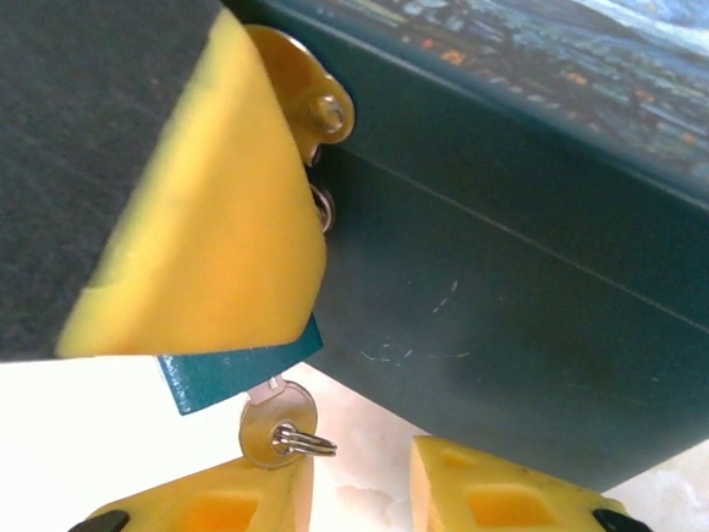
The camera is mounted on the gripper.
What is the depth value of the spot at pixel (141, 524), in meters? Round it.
0.06
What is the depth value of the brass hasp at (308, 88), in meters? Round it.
0.06
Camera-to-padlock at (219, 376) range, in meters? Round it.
0.07
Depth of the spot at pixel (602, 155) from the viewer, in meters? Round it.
0.05
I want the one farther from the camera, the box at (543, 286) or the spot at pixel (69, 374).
spot at pixel (69, 374)
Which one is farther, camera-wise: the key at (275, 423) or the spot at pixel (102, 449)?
spot at pixel (102, 449)
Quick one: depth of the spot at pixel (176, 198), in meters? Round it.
0.04
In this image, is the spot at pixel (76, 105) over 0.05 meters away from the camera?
Nope.
